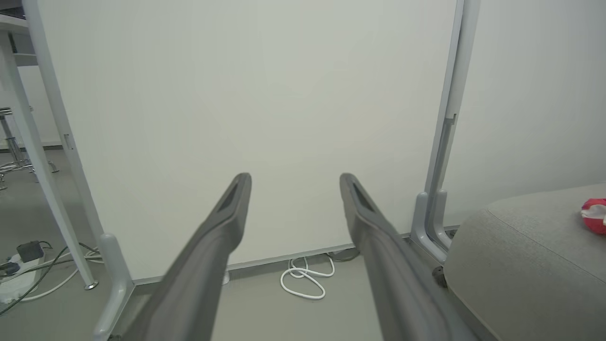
<question>Tell me how far into the scene the spot at pixel (378,147) sits, measured from the camera. I need it in inches. Round it. Leave out the unit.</question>
<answer>27</answer>
<question>Tell me how far into the scene the spot at pixel (283,159) sits, measured from the camera. I need it in inches. Round it. Leave out the unit.</question>
<answer>25</answer>
<question>Tell me how far into the scene the spot at pixel (459,201) sits, measured from the camera. I need it in inches. Round it. Leave out the unit.</question>
<answer>33</answer>
<question>Tell me how far into the scene the spot at pixel (111,85) sits, measured from the camera. I need it in inches. Round it. Leave out the unit.</question>
<answer>19</answer>
<question>Tell me how far into the scene the spot at pixel (351,291) sits, measured from the camera. I need it in inches. Round it. Leave out the unit.</question>
<answer>28</answer>
<question>Tell me how far into the scene the spot at pixel (389,47) sits, measured from the camera. I need it in inches. Round it. Leave out the unit.</question>
<answer>23</answer>
<question>Could you estimate how far the spot at pixel (113,193) is from the camera? I need it in inches. Round it. Leave out the unit.</question>
<answer>22</answer>
